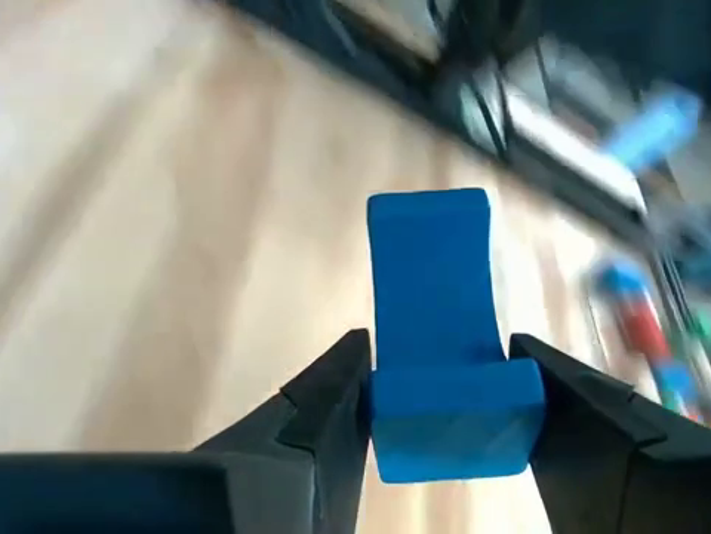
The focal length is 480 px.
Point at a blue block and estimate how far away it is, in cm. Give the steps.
Position in the image: (459, 414)
Edge pixels: (372, 428), (544, 415)
Size in the image = √((544 - 372)² + (428 - 415)²) = 172 px
Actual size ≈ 3.0 cm
Distance = focal length · actual size / size in the image = 480 · 3.0 / 172 = 8.4 cm
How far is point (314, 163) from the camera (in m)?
0.366
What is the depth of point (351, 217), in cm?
36.0
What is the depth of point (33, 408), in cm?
19.6
